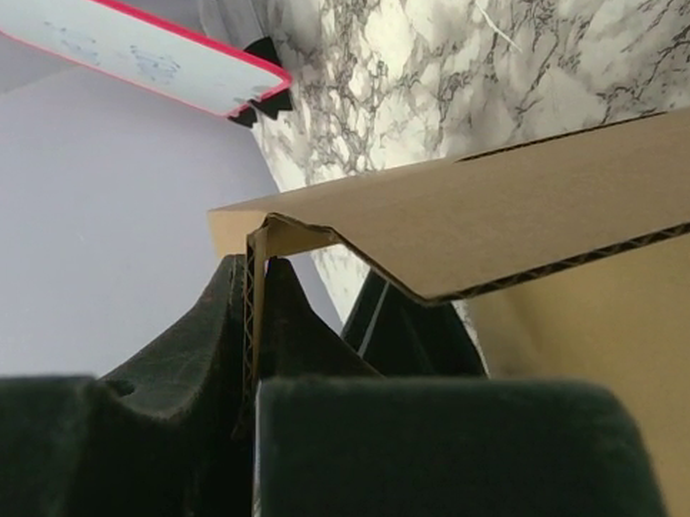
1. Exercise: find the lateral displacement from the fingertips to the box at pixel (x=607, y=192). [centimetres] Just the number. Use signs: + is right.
5.7
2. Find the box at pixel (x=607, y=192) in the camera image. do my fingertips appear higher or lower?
lower
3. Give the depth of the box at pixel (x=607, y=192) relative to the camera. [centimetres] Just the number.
9.9
